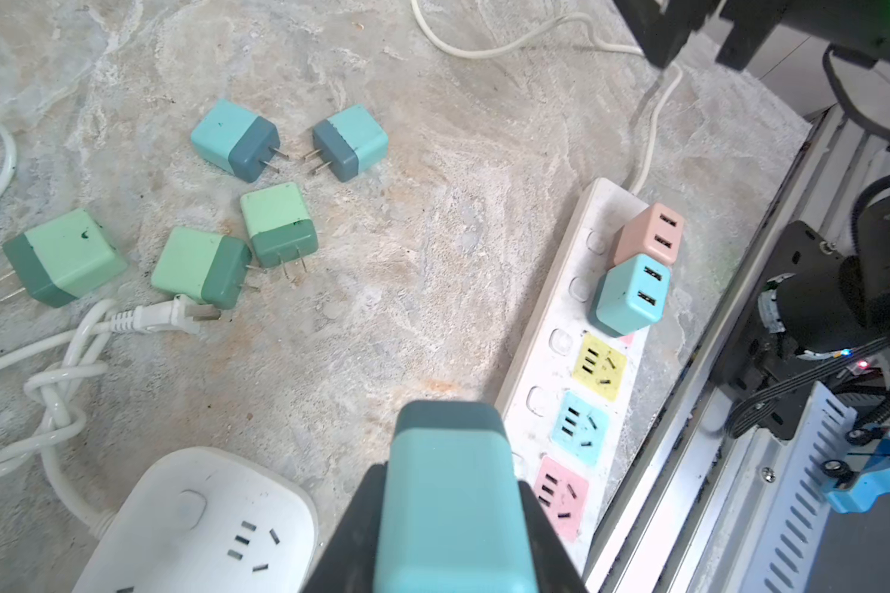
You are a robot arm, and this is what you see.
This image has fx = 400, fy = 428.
<question>Facing the camera, which way do I nudge the teal plug so it gets nearer the pink adapter seen at (649, 234), my left or right? Answer in JSON.</question>
<answer>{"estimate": "left"}</answer>
<question>A caption banner slides in from one edge of the photo. From which edge, top or bottom, must it come to cover the long power strip before the pink socket seen at (560, 493)? Answer in JSON.</question>
<answer>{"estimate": "top"}</answer>
<question>Where, right or left, would the yellow socket seen at (598, 364) be in a top-bottom flipped copy of the picture? Answer in JSON.</question>
<answer>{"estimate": "right"}</answer>
<question>Moving straight from the camera at a steady speed, which of the teal plug or the yellow socket seen at (598, 364) would be reached later? Answer in JSON.</question>
<answer>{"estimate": "the yellow socket"}</answer>
<question>If a cord tied at the lens exactly reached the teal plug, would it be too short for the long power strip? Answer in JSON.</question>
<answer>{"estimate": "yes"}</answer>
<question>A cursor meant for the yellow socket seen at (598, 364) was placed on the teal plug by mistake. Which direction, as seen in this photo, corrects it: right or left? Answer in JSON.</question>
<answer>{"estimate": "right"}</answer>
